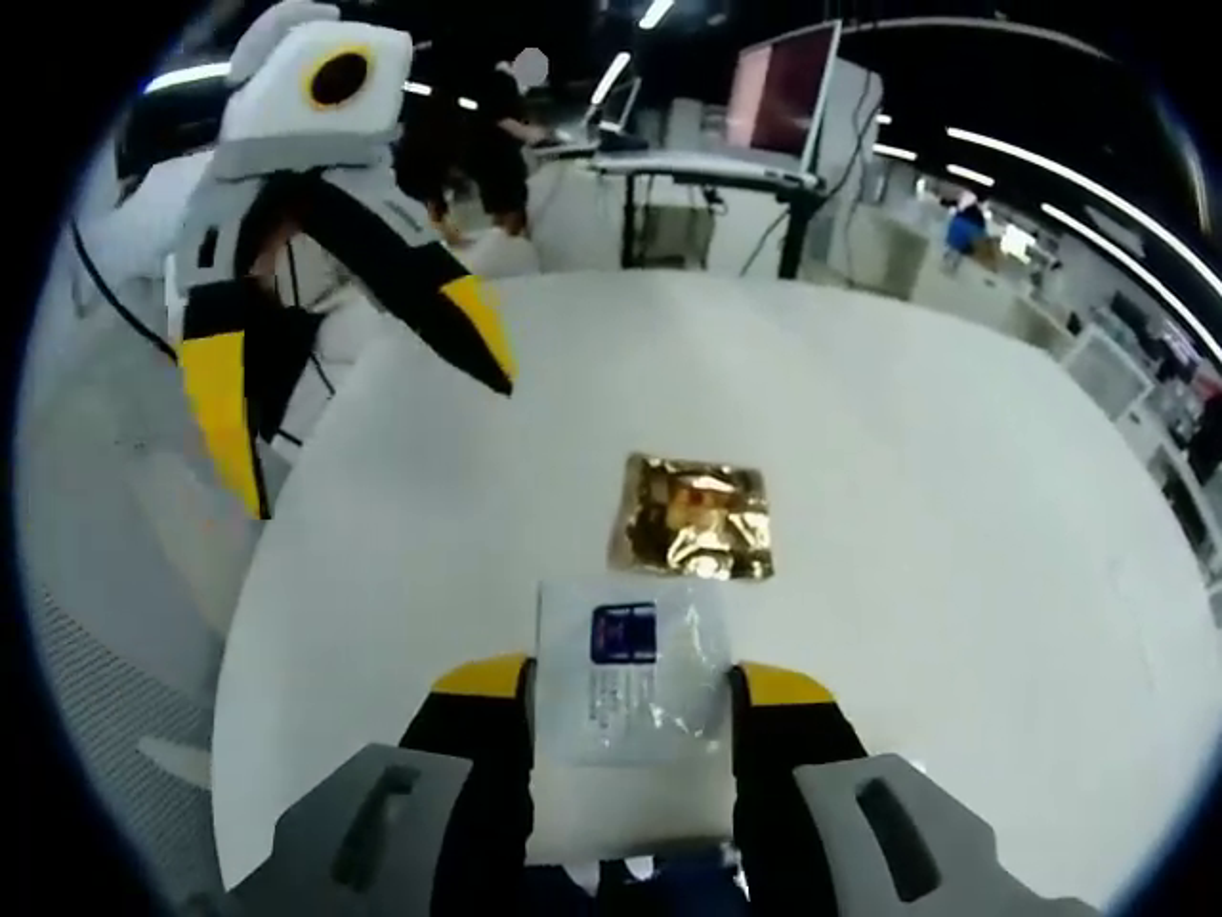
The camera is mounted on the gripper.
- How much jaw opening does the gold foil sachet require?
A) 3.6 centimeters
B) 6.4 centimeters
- B) 6.4 centimeters
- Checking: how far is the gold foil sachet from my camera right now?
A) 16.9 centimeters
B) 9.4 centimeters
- A) 16.9 centimeters
